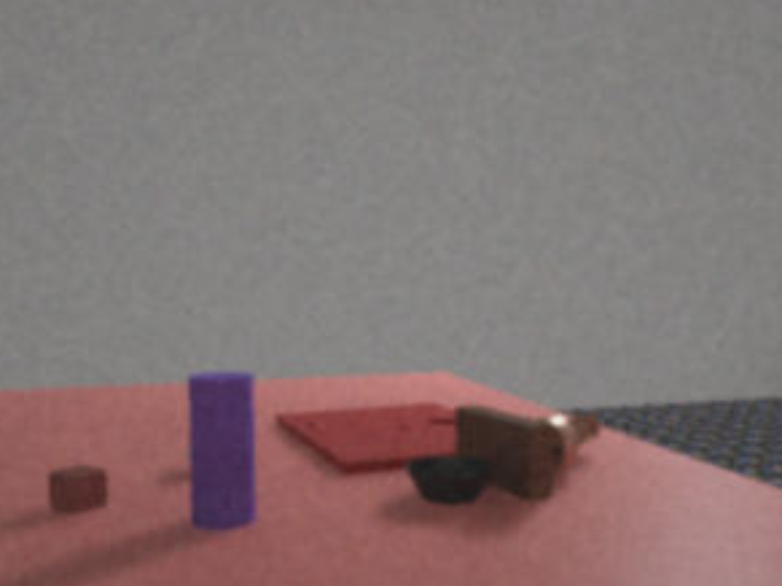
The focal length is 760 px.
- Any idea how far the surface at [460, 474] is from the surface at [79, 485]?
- About 216 millimetres
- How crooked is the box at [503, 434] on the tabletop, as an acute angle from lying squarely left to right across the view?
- About 62 deg
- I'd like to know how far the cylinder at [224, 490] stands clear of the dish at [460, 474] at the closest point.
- About 87 millimetres
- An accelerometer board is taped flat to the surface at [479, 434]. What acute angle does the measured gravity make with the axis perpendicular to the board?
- About 90 deg
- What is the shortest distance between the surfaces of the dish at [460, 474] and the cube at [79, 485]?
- About 168 millimetres
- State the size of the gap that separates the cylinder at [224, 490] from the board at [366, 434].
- About 89 millimetres
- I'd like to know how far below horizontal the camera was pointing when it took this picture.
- About 1 deg
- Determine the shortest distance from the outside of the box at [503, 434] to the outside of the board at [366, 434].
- About 15 millimetres
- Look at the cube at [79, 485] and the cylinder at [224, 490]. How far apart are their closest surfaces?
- About 59 millimetres
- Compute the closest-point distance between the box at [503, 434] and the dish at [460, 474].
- About 7 millimetres
